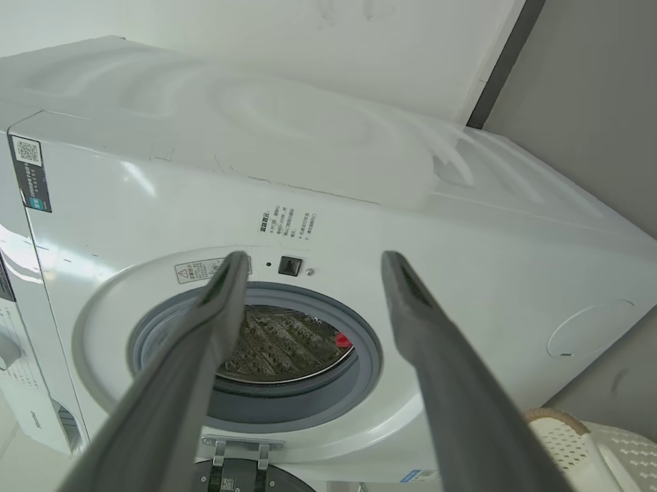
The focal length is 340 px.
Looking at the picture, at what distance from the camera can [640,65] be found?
1.674 ft

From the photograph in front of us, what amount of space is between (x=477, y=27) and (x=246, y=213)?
2.532 ft

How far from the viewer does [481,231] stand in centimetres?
33.4

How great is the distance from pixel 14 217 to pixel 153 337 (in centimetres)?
19.8

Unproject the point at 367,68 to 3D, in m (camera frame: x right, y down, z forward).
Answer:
(0.093, -0.423, 0.797)

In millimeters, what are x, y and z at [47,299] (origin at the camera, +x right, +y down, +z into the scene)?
(-303, 58, 340)

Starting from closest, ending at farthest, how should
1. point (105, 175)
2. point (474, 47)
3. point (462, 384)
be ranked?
point (462, 384), point (105, 175), point (474, 47)

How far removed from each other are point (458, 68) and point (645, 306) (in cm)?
63.6

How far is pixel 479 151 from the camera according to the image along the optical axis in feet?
2.056

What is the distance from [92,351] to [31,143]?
0.287 meters

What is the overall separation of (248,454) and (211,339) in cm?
62.6

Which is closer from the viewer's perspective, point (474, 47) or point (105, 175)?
point (105, 175)

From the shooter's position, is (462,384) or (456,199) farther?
(456,199)

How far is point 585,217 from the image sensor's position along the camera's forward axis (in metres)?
0.454

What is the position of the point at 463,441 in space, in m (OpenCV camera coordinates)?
(0.025, 0.037, 0.064)

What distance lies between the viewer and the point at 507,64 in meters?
0.802

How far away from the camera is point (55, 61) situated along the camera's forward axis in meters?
0.386

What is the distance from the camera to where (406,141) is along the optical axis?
54.0 centimetres

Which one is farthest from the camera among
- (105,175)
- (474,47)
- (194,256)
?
(474,47)

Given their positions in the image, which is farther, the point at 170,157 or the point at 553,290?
the point at 553,290

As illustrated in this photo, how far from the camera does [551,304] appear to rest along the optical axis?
406 millimetres

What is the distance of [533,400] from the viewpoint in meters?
0.541

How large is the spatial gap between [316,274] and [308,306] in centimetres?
4.8
